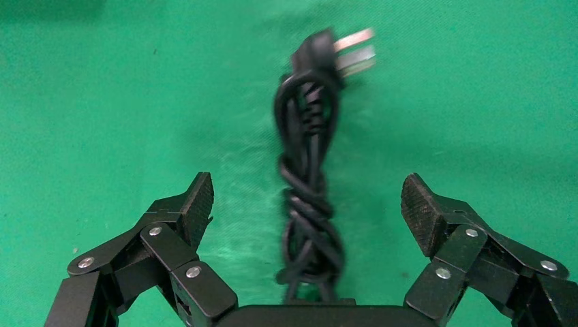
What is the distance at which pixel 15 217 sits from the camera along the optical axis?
0.21 meters

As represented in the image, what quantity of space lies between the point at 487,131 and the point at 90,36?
0.847 ft

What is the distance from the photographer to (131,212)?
0.20 m

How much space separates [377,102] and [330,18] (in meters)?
0.06

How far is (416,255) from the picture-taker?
177 mm

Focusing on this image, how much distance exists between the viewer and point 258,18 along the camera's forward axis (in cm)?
18.3

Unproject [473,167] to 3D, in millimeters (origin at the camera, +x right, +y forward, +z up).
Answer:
(108, 173, 0)

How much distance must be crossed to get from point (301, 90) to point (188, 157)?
0.09m

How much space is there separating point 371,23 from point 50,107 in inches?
8.62

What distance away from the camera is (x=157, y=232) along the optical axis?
104 mm

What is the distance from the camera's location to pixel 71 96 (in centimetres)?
20.0

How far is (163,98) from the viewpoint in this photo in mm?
193

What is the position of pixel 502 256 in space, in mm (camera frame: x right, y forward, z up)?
(73, 101, -31)

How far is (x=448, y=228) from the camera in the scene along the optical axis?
0.373 feet

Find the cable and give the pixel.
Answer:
[307, 170]
